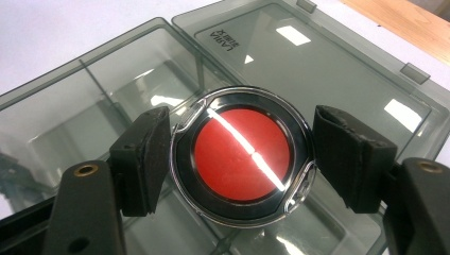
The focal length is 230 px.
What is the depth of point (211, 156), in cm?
8.6
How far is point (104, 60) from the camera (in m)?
0.205
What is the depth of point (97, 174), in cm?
6.5
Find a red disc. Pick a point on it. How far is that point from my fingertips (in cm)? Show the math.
Where the fingertips would meet: pixel (242, 140), depth: about 11.2 cm
Red disc: pixel (241, 151), depth: about 8.6 cm
Forward = object depth - fingertip depth = 8.6 - 11.2 = -2.6 cm
Right of the fingertips: about -0.3 cm
Down from the fingertips: about 0.2 cm
Distance = sqrt(forward^2 + right^2 + down^2) = sqrt((-2.6)^2 + (-0.3)^2 + 0.2^2) = 2.6 cm
